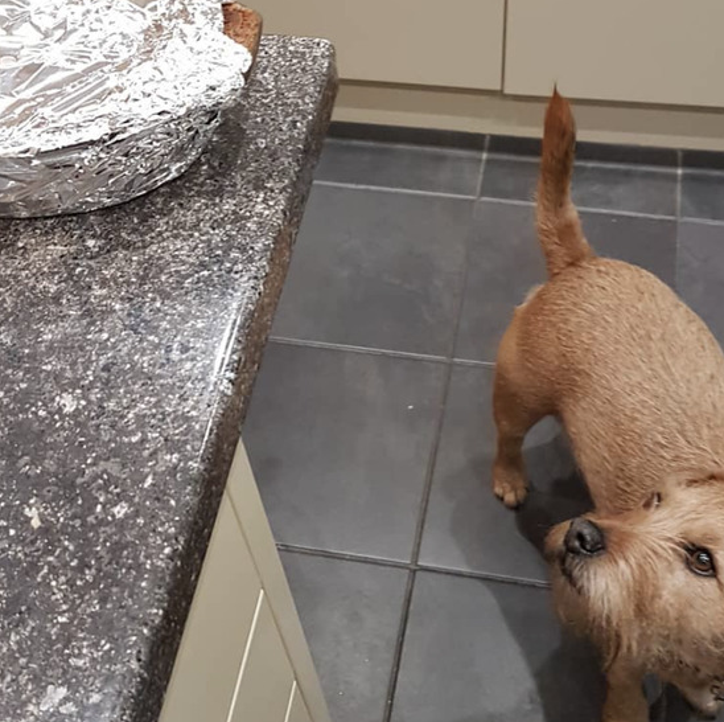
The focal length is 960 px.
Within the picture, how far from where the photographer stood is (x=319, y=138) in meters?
0.75

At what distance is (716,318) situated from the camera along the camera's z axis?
1.65 meters

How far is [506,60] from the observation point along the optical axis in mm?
1740

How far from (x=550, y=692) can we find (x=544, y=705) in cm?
2

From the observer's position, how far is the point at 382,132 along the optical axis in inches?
78.1

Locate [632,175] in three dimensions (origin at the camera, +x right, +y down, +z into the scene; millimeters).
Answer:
(535, -368, 1892)

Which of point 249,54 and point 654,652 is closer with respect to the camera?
point 249,54

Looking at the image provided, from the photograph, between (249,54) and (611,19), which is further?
(611,19)

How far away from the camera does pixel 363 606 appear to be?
1390 mm

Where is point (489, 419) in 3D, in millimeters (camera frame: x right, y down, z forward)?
(207, 95, 1564)

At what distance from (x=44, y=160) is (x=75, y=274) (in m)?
0.08

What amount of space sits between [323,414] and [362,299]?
26 cm

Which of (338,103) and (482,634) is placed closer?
(482,634)

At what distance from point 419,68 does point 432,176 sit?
228mm

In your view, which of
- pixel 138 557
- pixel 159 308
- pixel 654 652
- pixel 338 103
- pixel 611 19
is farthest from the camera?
pixel 338 103

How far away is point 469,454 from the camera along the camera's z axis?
1529mm

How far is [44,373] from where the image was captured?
0.59 metres

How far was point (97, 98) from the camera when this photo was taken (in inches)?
25.6

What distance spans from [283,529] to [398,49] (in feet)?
3.00

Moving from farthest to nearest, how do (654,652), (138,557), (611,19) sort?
(611,19) → (654,652) → (138,557)

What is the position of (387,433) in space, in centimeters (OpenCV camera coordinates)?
(4, 12, 156)

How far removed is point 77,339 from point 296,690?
0.41 m

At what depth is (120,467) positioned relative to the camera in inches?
21.3
